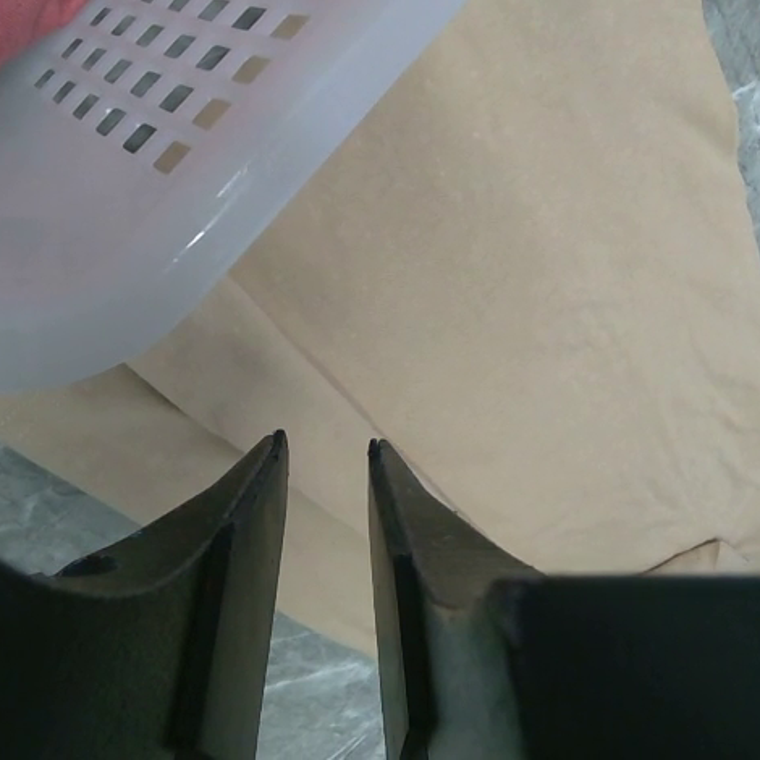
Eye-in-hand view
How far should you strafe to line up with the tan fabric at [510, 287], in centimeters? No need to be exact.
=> Right: 8 cm.
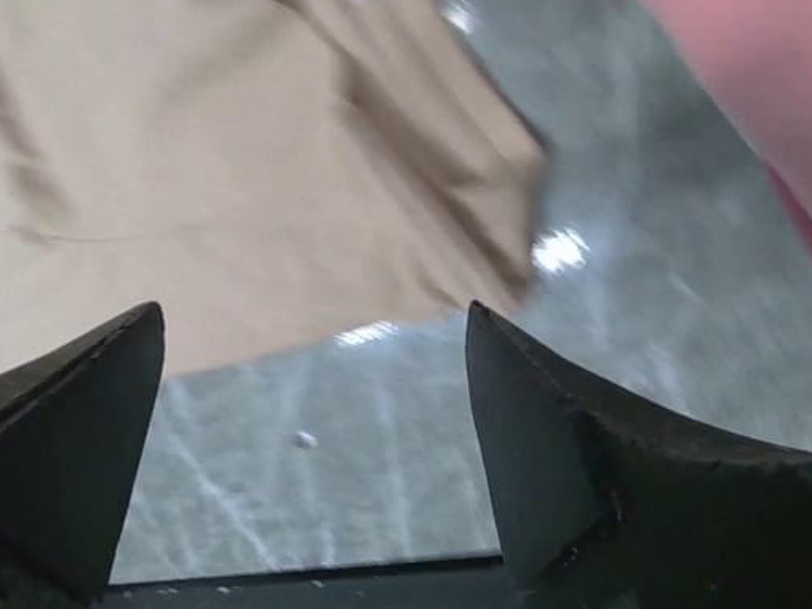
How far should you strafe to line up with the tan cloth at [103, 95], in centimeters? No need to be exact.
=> Left: 11 cm.
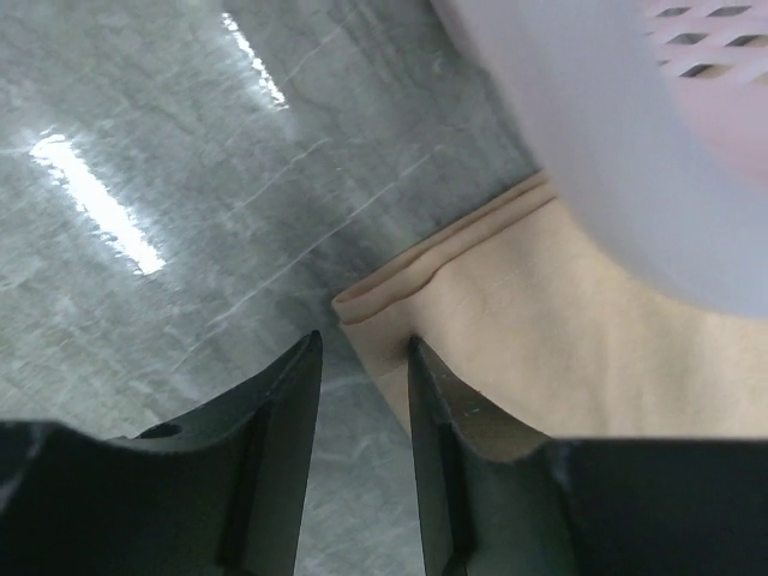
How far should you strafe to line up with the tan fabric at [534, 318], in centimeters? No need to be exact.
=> Right: 6 cm.
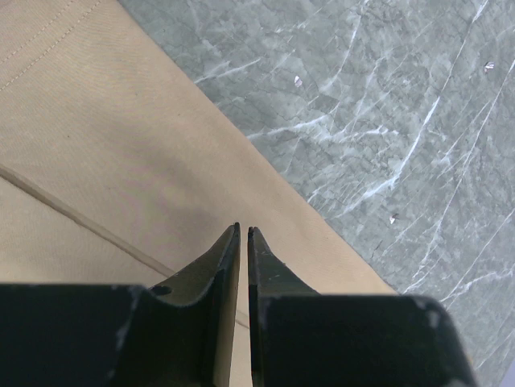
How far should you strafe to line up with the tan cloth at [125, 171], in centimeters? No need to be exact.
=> Left: 7 cm.
